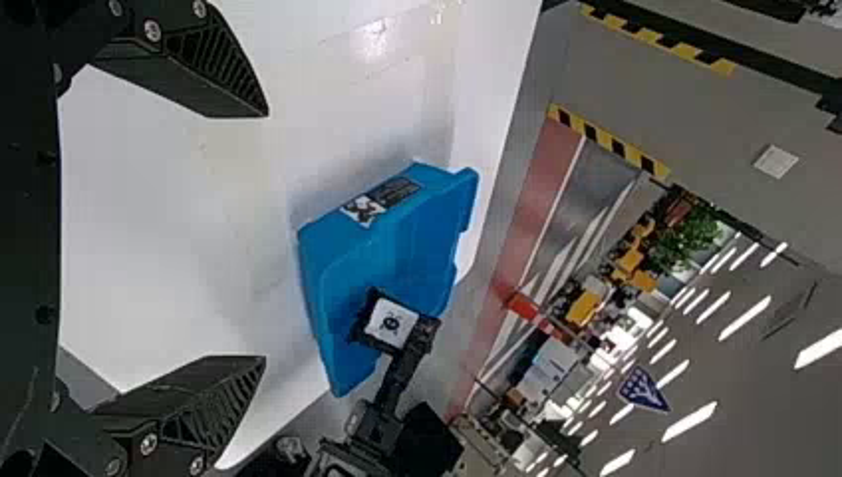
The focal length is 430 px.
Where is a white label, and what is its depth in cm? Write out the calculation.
Location: (394, 320)
Edge pixels: (372, 313), (409, 332)
Size in the image = sqrt((409 - 372)**2 + (332 - 313)**2) = 42 px
True size ~ 5.2 cm
Distance = focal length * true size / size in the image = 430 * 5.2 / 42 = 53.2 cm
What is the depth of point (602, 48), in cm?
226.1
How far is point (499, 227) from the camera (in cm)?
332.3
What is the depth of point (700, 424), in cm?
496.8
